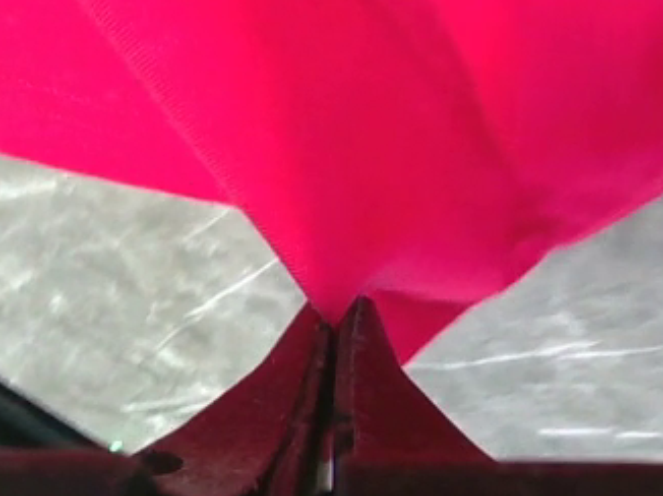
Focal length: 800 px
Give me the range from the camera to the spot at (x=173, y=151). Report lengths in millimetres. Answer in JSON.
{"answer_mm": 206}
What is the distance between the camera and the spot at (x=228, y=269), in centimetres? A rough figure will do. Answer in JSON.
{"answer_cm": 24}
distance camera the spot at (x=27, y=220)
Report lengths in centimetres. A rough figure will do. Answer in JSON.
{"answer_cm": 23}
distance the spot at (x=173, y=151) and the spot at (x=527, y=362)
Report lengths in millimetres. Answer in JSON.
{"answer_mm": 135}
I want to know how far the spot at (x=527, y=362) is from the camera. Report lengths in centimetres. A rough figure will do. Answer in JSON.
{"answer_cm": 26}
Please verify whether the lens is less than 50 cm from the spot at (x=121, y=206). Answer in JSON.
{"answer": true}
